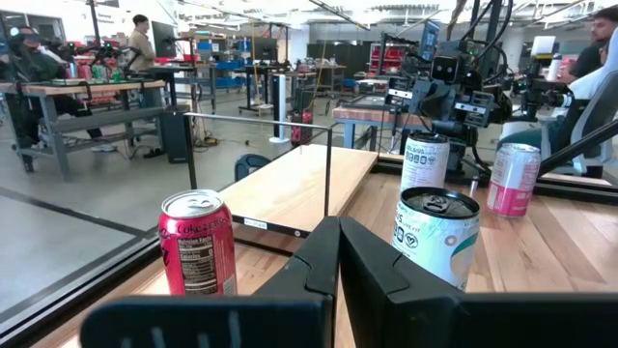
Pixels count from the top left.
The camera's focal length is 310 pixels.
[request] How long do you think the white-and-pink can near (518, 156) is? Answer in a sentence.
[reply] A ruler laid along the white-and-pink can near (518, 156) would read about 0.127 m.
[request] Give the depth of the red can near (196, 236) relative to the camera. Answer in a sentence.
[reply] The distance between the camera and the red can near (196, 236) comes out to 0.264 m.
[request] What's the camera's distance to the pale can near (436, 218)? Answer in a sentence.
[reply] The pale can near (436, 218) sits 0.205 m from the camera.
